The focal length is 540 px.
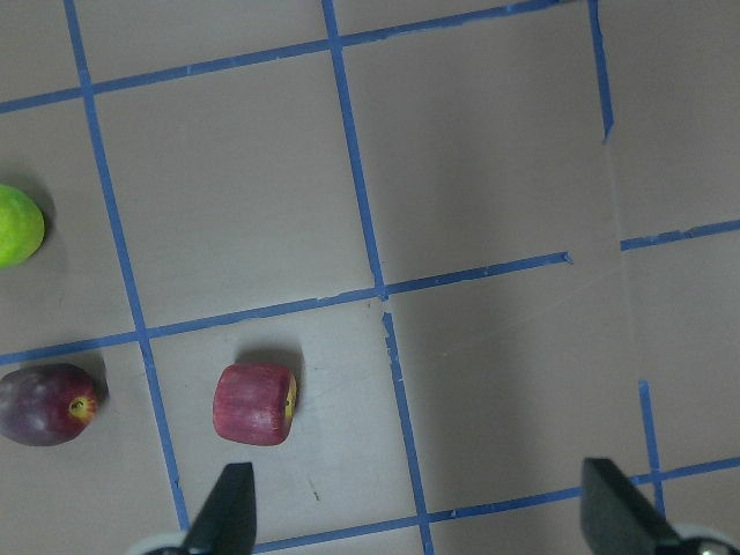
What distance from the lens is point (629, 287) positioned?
20.60 inches

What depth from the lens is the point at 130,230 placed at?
20.44 inches

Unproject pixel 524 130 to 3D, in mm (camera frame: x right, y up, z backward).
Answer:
(144, 142, -510)

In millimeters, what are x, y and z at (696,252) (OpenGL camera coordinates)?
(314, 26, -520)

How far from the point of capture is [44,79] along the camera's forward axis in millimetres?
505

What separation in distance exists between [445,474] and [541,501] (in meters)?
0.102

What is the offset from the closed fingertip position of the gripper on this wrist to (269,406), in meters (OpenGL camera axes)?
(-0.102, -0.052, -0.304)

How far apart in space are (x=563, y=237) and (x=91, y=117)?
0.466 meters

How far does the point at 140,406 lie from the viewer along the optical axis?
53.6 cm

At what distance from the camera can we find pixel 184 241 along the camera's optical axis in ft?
1.706

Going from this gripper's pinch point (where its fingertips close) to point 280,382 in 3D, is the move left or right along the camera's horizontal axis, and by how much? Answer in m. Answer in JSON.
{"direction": "left", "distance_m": 0.095}

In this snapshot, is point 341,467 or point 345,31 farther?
point 341,467

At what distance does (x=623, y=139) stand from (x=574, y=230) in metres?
0.098

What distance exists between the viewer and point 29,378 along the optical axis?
479 mm

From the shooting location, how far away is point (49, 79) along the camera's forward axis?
50.5 centimetres

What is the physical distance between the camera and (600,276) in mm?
522

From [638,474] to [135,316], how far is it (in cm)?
52.7

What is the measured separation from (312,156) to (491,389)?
0.287m

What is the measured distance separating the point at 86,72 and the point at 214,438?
37.4 cm

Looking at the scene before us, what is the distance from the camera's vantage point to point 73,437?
49.3 cm

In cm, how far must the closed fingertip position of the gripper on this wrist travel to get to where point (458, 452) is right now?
40.3

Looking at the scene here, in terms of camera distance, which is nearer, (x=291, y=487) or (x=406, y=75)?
(x=406, y=75)

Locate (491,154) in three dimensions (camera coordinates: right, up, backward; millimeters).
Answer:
(113, 120, -512)

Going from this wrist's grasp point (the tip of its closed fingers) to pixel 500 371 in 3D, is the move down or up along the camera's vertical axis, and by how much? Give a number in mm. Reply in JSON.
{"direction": "down", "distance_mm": 34}
